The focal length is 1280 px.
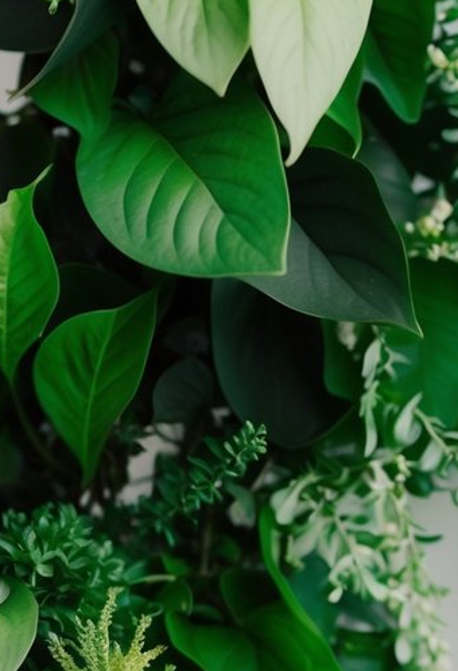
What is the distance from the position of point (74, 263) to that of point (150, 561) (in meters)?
0.22

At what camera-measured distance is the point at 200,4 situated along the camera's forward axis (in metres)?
0.73

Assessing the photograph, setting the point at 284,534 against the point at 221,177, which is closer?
the point at 221,177

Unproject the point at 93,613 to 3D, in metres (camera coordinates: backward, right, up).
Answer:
(-0.76, -0.08, -0.17)

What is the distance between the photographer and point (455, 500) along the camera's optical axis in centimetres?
87

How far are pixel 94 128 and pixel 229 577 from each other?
0.32m

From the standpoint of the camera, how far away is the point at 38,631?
2.49 ft

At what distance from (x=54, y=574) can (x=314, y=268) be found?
240 mm

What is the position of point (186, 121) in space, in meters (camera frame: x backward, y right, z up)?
(-0.79, -0.03, 0.13)

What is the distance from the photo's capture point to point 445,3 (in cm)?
92

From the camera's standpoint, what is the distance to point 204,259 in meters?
0.70

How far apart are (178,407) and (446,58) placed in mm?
298

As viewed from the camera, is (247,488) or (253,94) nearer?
(253,94)

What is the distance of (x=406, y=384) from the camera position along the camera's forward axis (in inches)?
35.1

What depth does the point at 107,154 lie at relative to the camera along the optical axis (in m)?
0.77

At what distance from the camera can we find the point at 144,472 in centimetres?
119

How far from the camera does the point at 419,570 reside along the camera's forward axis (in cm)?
94

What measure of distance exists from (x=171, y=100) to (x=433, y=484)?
0.40 metres

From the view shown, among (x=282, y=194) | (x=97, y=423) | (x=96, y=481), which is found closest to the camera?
(x=282, y=194)

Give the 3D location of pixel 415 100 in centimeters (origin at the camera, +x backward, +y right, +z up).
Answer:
(-90, 13, 16)

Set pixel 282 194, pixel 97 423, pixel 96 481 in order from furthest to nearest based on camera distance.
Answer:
1. pixel 96 481
2. pixel 97 423
3. pixel 282 194

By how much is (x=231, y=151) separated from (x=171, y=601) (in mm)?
302
